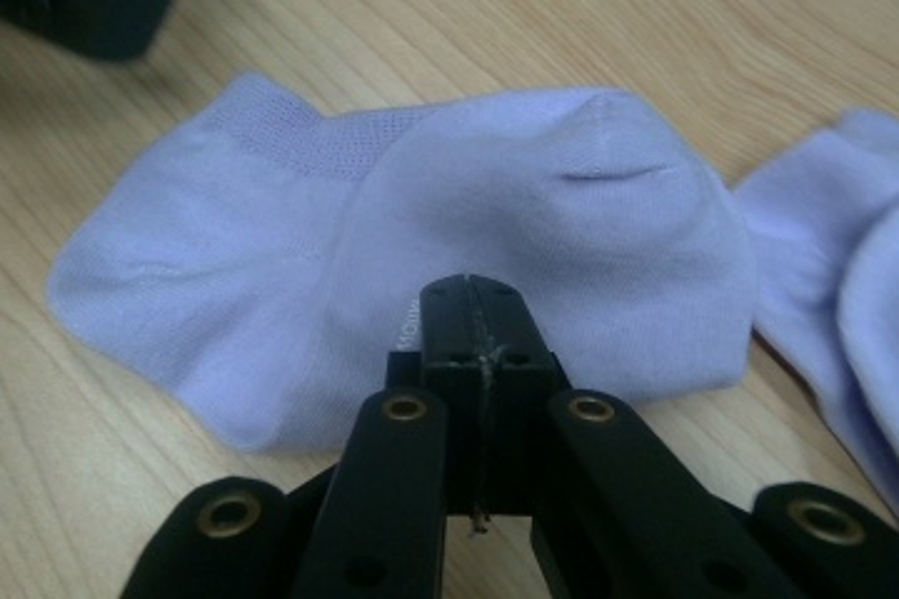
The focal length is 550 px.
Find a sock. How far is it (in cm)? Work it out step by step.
Pixel: (265, 240)
Edge pixels: (56, 262), (750, 262)
Apparent span = 750 - 56 = 694 px
Actual span ≈ 13.8 cm
Distance = focal length × actual span / apparent span = 550 × 13.8 / 694 = 10.9 cm
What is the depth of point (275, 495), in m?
0.061
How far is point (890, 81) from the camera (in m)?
0.144
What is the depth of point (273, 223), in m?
0.120
